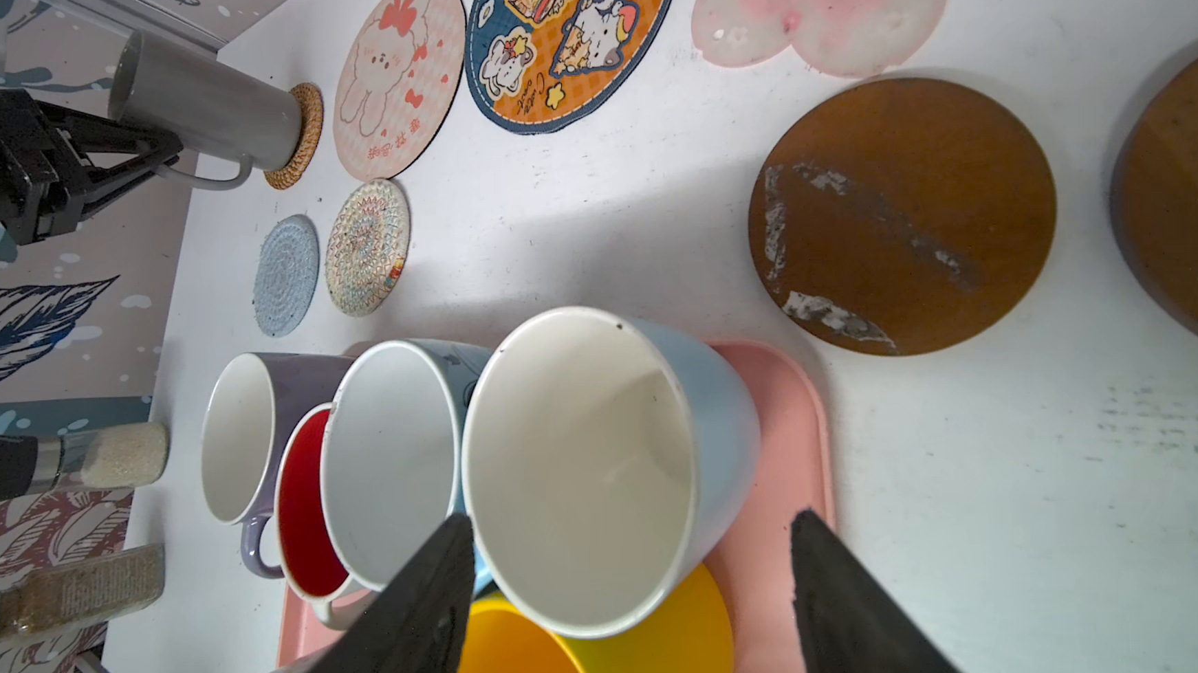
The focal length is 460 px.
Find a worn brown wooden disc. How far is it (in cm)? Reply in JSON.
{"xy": [903, 214], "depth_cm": 18.8}
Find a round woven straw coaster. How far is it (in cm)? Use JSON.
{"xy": [305, 138], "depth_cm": 46.2}
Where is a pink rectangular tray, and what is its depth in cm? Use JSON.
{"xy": [790, 434], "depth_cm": 20.1}
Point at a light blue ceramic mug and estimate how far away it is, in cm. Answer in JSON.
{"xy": [720, 427], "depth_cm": 12.9}
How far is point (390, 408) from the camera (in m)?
0.203
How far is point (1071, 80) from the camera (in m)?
0.176
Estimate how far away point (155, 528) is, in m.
0.496
